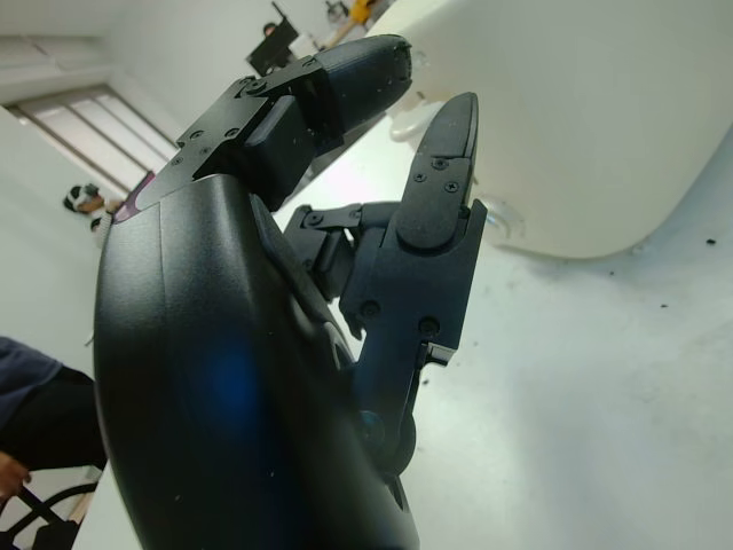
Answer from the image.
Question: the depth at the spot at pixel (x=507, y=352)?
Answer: ~17.8cm

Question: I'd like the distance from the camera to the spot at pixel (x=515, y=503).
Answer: ~13.6cm

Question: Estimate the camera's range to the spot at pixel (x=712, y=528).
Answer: ~9.7cm

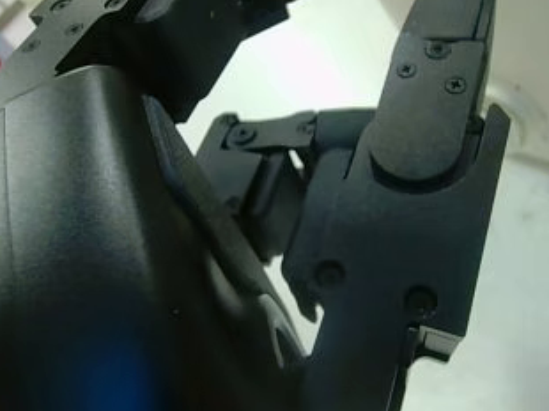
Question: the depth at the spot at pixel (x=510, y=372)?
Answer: ~16.6cm

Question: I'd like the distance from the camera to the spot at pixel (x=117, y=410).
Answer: ~5.3cm

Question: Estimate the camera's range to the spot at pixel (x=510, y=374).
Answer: ~16.6cm

